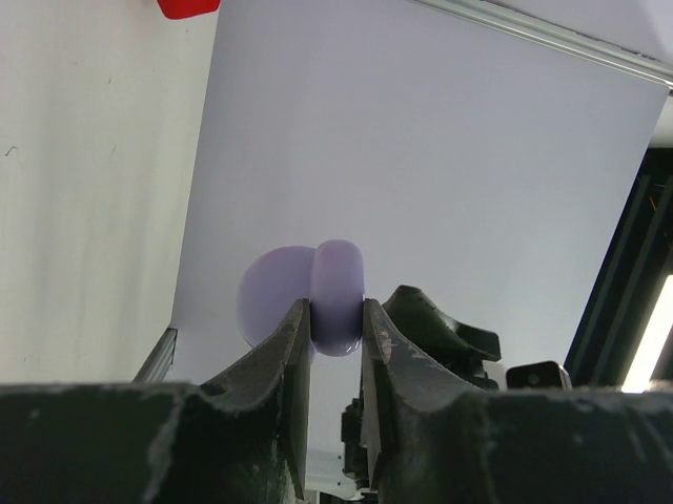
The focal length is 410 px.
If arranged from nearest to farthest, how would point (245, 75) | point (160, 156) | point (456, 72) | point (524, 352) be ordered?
1. point (160, 156)
2. point (245, 75)
3. point (456, 72)
4. point (524, 352)

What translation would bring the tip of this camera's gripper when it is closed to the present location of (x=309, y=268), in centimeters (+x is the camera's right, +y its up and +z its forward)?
(-1.1, 1.2, 1.7)

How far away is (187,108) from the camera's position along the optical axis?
1.877 feet

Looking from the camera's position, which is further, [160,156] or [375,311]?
[160,156]

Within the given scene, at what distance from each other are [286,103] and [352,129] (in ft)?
0.44

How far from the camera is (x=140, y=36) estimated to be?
350 millimetres

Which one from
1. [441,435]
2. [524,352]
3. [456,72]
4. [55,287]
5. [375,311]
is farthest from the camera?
[524,352]

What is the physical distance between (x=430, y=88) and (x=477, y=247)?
345mm

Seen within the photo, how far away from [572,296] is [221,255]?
80.5 centimetres

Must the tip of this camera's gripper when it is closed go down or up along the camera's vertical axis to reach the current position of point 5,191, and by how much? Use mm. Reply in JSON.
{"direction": "up", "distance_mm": 50}

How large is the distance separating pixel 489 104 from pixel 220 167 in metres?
0.54

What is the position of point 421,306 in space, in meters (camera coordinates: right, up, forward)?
(0.047, -0.033, 0.250)

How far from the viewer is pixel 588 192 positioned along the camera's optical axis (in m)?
0.91

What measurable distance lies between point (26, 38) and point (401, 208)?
69.4 cm

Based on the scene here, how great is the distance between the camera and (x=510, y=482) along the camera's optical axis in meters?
0.03

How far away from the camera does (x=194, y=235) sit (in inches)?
30.83

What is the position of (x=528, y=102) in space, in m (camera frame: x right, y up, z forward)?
(0.377, 0.303, 0.828)

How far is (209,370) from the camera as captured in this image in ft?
2.84

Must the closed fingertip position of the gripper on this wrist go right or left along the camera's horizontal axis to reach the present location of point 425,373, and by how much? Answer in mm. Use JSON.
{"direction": "right", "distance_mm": 19}

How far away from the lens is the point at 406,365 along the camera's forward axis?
8.7 centimetres

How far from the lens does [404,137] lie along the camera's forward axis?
0.81 m

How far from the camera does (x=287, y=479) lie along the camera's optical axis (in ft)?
0.21

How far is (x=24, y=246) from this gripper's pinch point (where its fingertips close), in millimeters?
204

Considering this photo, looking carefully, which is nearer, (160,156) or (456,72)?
(160,156)

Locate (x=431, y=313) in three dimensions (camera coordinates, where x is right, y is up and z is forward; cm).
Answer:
(5.5, -3.9, 25.6)

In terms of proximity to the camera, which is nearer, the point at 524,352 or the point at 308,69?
the point at 308,69

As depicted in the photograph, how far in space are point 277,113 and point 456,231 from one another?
1.435ft
